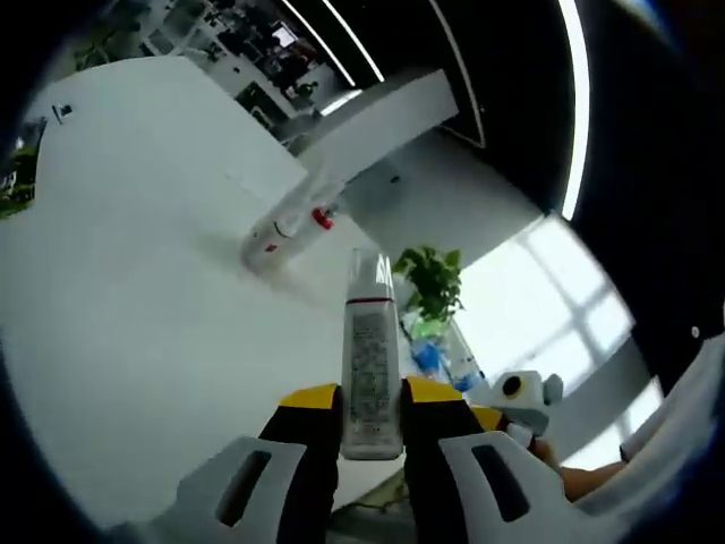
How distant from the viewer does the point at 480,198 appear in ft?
8.710

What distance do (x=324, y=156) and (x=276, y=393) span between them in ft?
9.124

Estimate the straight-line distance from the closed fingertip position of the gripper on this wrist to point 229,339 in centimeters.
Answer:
19.2

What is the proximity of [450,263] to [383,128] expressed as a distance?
2.200 meters

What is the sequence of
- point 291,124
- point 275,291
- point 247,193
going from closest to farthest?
point 275,291
point 247,193
point 291,124

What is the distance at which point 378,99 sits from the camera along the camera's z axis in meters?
2.242

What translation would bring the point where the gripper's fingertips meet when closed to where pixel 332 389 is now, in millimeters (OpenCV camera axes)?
(-13, 1, -28)

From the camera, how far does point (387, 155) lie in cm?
359.0

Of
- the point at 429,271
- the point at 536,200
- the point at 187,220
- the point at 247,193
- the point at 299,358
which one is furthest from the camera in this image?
the point at 536,200

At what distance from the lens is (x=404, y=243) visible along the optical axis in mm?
2859

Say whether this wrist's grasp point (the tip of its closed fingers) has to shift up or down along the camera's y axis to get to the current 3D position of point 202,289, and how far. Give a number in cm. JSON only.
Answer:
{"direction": "up", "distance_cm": 3.0}

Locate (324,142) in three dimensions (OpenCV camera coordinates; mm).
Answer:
(-480, -1474, 2420)

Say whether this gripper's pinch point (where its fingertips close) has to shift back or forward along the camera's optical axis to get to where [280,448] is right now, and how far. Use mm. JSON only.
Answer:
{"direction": "back", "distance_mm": 70}

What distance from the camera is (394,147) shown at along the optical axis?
2.749 metres

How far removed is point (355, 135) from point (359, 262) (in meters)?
2.823

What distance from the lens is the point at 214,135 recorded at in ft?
1.386

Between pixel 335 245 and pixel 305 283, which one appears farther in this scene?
pixel 335 245

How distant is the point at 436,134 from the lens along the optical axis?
3427 mm

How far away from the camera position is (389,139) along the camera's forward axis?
2644 mm

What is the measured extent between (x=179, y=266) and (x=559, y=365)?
2620 mm

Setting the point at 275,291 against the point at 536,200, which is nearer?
the point at 275,291

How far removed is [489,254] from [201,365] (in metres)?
2.663

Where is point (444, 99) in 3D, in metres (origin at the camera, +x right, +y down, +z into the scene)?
(0.993, -2.208, 2.371)

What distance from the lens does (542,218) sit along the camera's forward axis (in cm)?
221.6

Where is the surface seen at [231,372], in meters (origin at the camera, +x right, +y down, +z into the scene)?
(-0.144, 0.107, 0.211)

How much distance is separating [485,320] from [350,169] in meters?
2.320

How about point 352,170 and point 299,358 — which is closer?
point 299,358
